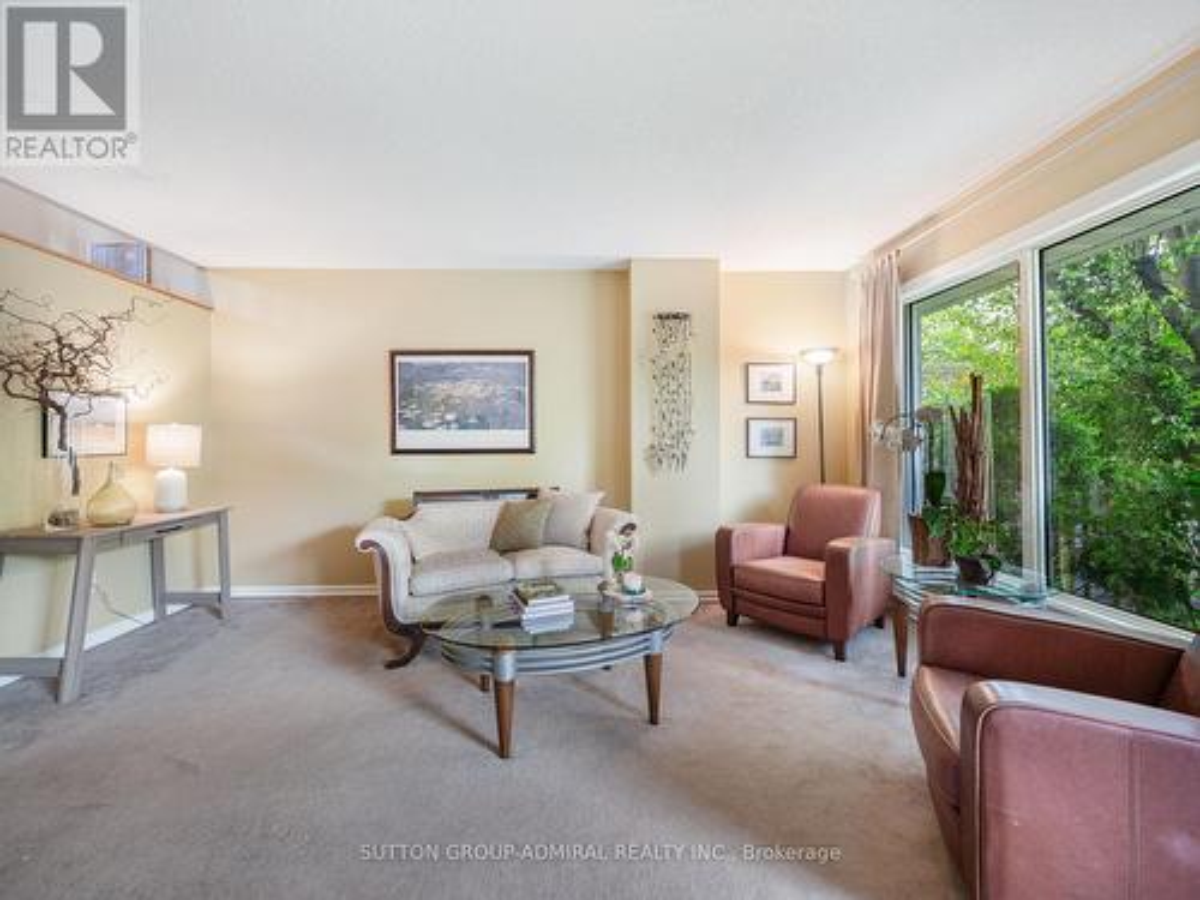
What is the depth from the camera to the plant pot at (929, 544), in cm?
240.2
